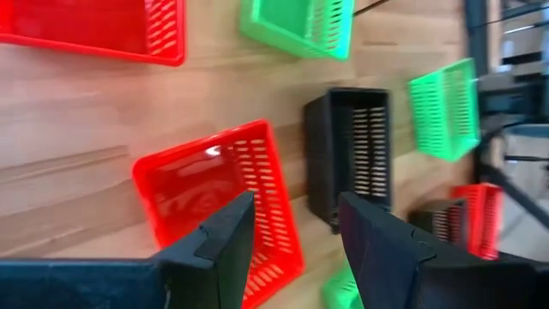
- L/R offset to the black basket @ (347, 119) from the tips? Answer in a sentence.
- The lateral move that lines the hand up with the black basket @ (347, 119) is 85 mm right.
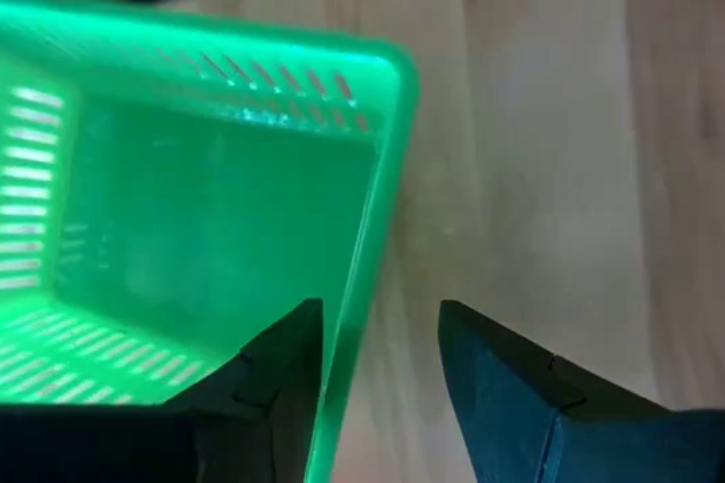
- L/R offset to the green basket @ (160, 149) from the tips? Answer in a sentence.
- The lateral move that lines the hand up with the green basket @ (160, 149) is 81 mm left.
